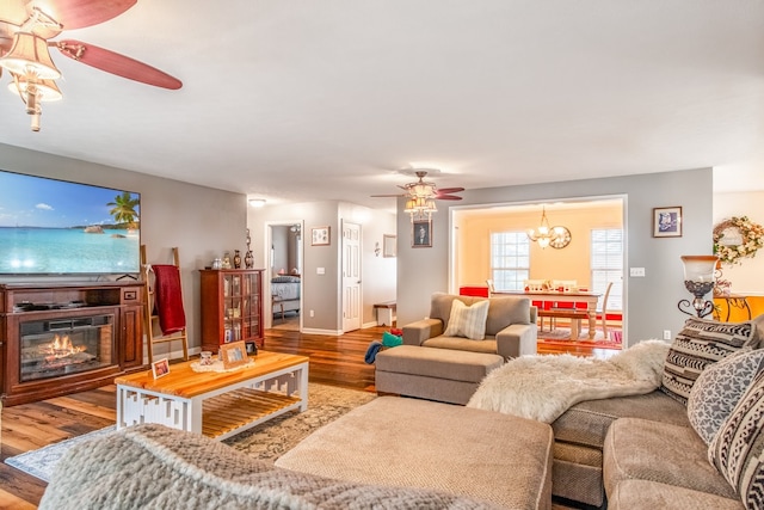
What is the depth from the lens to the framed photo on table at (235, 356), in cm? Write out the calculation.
Edges: (219, 359), (247, 353)
Real size parallel to the image plane ≈ 21.4 cm
Apparent size = √((247 - 219)² + (359 - 353)²) = 29 px
Focal length ≈ 420 px
Depth = focal length · real size / apparent size = 420 · 21.4 / 29 = 309.9 cm
